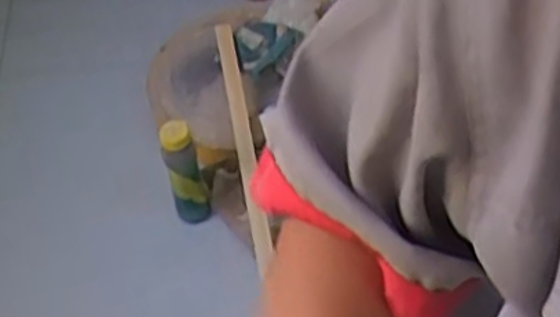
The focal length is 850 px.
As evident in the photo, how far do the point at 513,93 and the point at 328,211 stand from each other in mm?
111

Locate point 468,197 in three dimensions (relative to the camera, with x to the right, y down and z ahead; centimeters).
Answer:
(7.6, 1.6, 34.3)

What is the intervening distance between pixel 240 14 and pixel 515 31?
5.644ft

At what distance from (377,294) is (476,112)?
4.35 inches

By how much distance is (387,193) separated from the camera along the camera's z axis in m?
0.377

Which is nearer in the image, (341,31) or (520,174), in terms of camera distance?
(520,174)

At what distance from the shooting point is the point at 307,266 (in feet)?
1.254

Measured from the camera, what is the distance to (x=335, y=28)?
1.338ft

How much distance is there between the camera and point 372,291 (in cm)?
38.3

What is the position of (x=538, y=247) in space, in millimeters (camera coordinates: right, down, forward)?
(102, 35, 334)

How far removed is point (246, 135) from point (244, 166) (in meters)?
0.064

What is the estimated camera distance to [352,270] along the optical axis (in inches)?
15.00

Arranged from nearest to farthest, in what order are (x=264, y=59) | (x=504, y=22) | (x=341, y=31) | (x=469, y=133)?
1. (x=504, y=22)
2. (x=469, y=133)
3. (x=341, y=31)
4. (x=264, y=59)

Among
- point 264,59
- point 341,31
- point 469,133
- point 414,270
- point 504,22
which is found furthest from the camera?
point 264,59

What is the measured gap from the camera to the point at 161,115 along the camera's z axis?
6.275 feet

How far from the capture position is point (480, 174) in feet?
1.085

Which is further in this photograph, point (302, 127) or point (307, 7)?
point (307, 7)

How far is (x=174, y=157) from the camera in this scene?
163.7 centimetres

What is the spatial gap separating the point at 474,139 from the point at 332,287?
3.83 inches

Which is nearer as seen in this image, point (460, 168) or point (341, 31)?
point (460, 168)

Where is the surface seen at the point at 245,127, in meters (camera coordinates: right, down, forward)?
(-0.071, -0.064, 1.760)

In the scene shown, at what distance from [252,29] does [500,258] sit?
157.4 centimetres

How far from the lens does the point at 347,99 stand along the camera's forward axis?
1.281 ft
